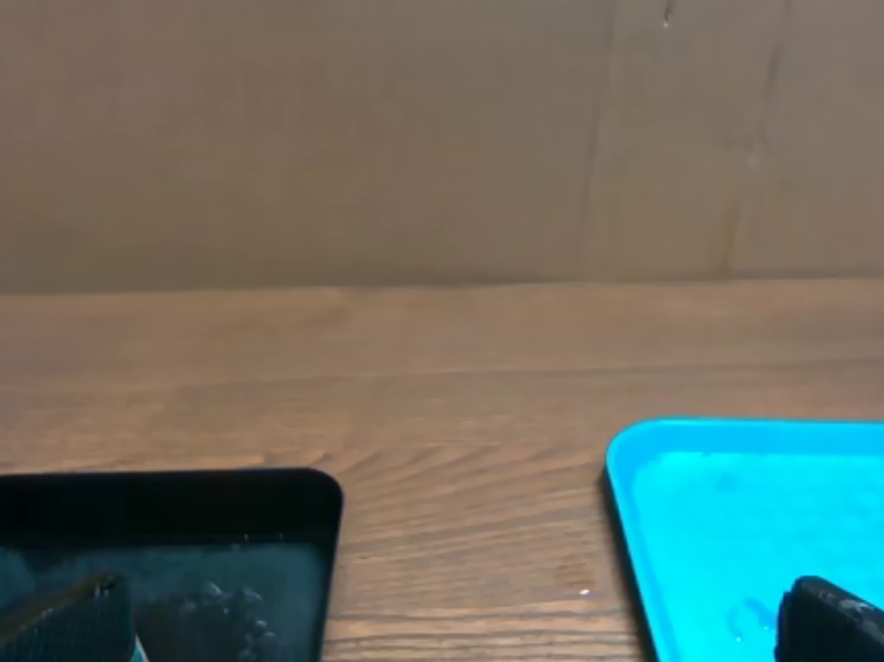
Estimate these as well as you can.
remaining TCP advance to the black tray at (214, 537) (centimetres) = 18.9
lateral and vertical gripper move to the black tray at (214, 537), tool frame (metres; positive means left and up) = (0.119, -0.147)
